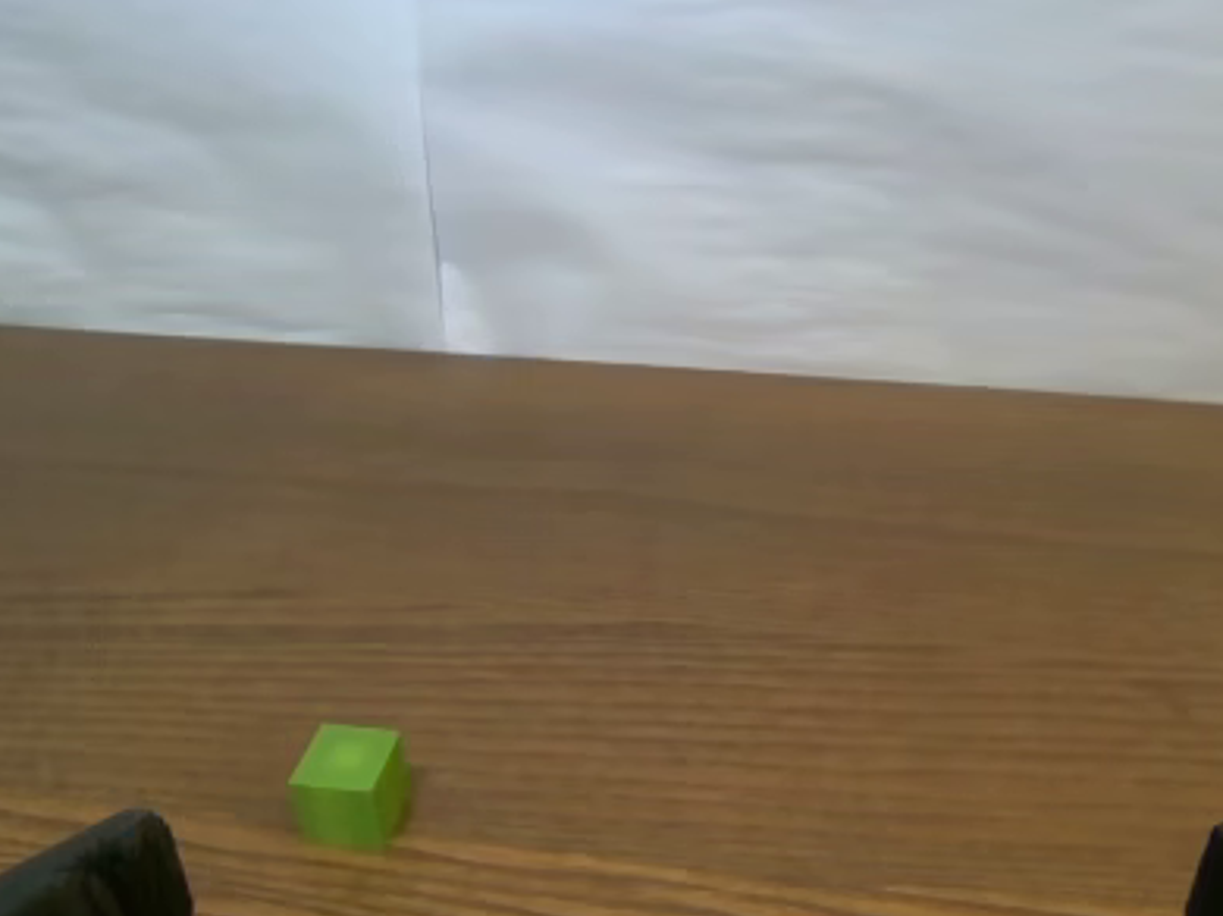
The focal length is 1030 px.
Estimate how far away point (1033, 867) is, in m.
0.315
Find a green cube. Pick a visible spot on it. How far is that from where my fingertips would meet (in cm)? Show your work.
Where the fingertips would meet: pixel (685, 875), depth ≈ 9.9 cm
Green cube: pixel (349, 782), depth ≈ 30.8 cm
Ahead = object depth - fingertip depth = 30.8 - 9.9 = 20.9 cm
Right of the fingertips ≈ -10.0 cm
Down from the fingertips ≈ 3.6 cm
Total distance = √(ahead² + right² + down²) = √(20.9² + (-10.0)² + 3.6²) = 23.4 cm
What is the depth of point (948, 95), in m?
0.547
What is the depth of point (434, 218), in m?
0.616
